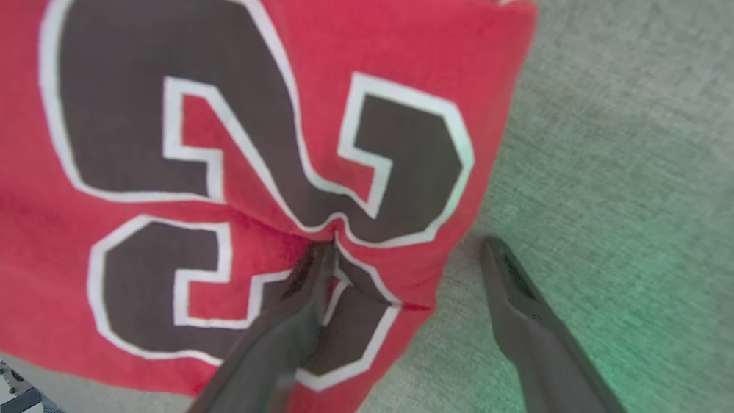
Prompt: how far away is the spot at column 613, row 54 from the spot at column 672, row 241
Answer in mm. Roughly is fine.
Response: 40 mm

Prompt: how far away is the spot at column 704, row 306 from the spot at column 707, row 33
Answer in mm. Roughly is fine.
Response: 55 mm

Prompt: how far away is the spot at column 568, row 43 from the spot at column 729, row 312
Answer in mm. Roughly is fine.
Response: 66 mm

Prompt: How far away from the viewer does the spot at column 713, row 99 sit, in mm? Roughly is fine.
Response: 60 mm

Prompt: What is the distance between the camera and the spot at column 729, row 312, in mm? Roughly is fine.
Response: 69 mm

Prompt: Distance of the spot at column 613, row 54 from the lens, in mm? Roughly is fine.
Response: 63 mm

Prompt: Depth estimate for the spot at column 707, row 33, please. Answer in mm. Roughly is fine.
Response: 58 mm

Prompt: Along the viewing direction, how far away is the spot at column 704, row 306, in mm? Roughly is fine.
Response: 70 mm

